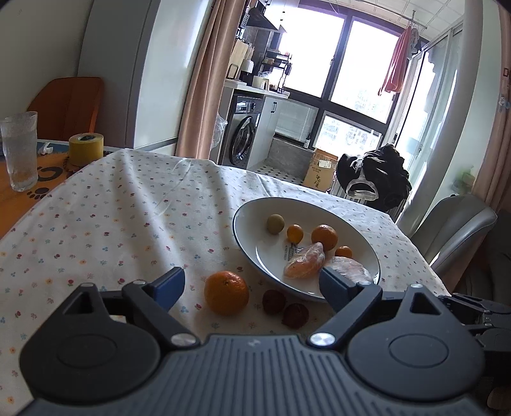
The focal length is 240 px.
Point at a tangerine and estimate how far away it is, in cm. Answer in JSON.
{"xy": [226, 291], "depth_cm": 20.5}
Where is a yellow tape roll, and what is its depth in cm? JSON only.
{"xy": [86, 148], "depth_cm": 37.2}
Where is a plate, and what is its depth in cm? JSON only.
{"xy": [268, 252], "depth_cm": 31.0}
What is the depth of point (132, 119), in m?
0.834
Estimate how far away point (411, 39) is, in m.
1.356
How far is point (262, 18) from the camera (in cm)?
153.3
